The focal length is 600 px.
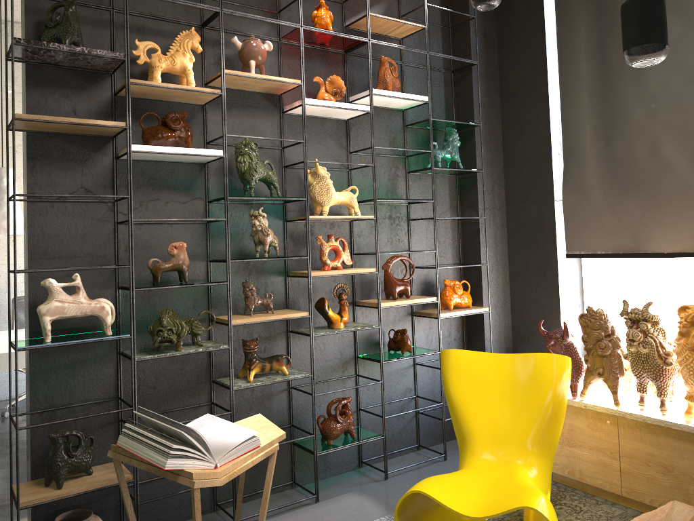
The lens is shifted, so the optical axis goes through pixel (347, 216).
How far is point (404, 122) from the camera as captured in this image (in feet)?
14.0

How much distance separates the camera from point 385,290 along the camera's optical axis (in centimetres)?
392

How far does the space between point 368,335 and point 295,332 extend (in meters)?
0.61

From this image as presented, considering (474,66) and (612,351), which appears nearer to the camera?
(612,351)

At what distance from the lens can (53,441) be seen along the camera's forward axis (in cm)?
273

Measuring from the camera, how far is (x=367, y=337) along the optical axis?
3.99 m

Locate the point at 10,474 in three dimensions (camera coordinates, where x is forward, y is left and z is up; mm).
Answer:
(2773, 1557, -1190)

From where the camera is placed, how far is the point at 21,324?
290cm

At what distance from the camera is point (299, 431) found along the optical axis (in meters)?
3.66

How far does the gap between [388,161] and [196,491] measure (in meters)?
2.50

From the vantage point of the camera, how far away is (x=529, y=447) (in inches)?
111

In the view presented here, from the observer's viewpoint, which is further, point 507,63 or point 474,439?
point 507,63

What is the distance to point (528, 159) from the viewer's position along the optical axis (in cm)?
440

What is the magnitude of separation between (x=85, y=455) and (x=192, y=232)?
122 cm

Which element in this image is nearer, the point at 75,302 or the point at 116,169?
the point at 75,302

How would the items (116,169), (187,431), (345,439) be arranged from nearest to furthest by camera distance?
(187,431)
(116,169)
(345,439)

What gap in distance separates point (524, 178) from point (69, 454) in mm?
3374

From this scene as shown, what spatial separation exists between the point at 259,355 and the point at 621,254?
7.72 ft

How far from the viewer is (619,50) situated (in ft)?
12.5

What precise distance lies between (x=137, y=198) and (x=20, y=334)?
863 mm

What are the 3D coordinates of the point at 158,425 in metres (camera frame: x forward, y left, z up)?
(2.56, 0.80, -0.89)

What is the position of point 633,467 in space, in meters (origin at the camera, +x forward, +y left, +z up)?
(3.12, -1.49, -1.30)

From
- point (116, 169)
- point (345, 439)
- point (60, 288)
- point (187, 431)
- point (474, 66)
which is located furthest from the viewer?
point (474, 66)
